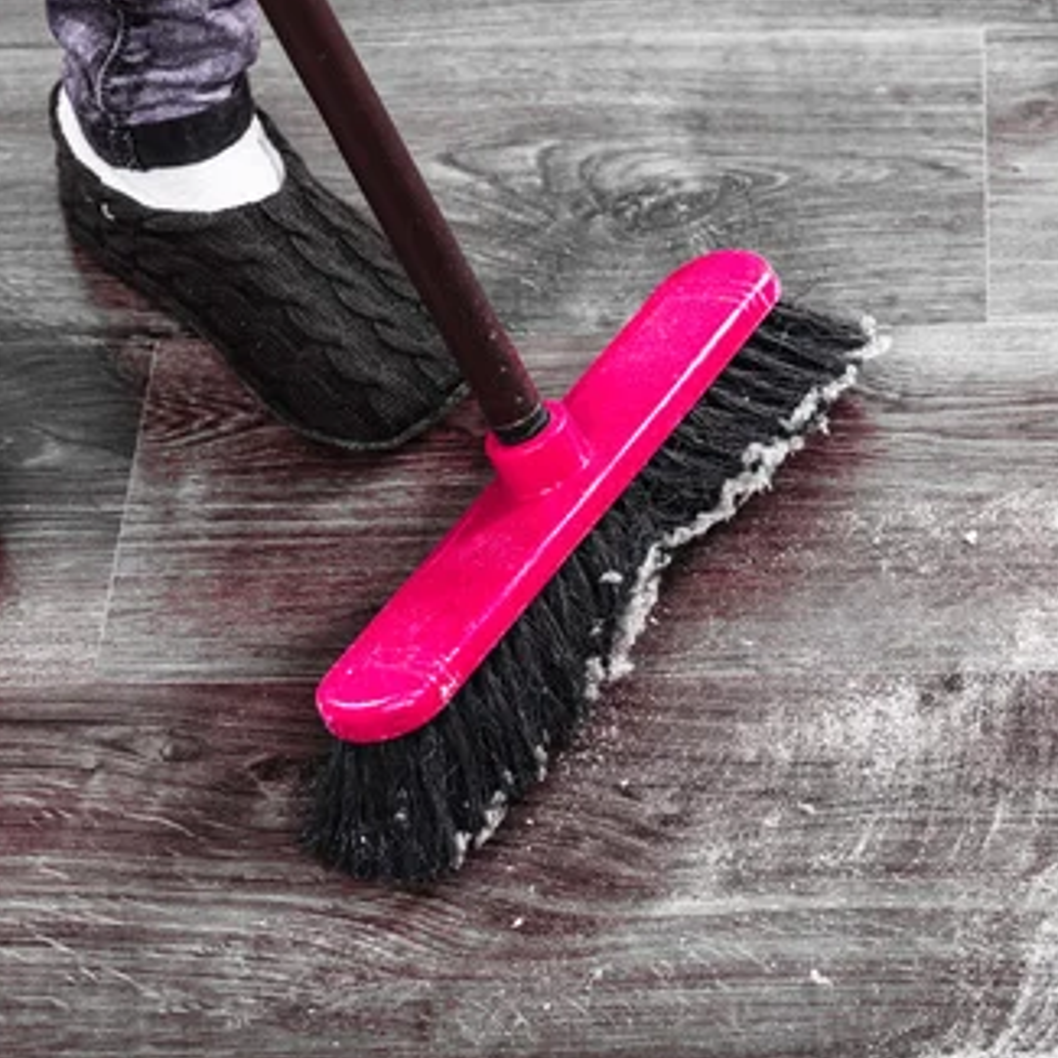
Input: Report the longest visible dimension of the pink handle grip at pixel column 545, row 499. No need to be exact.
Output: close to 0.3 m
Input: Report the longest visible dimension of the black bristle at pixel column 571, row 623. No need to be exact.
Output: close to 0.3 m
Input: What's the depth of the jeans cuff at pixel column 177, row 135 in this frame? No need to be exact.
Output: 1.6 m or so.
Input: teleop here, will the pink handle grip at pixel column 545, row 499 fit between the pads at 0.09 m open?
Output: Yes
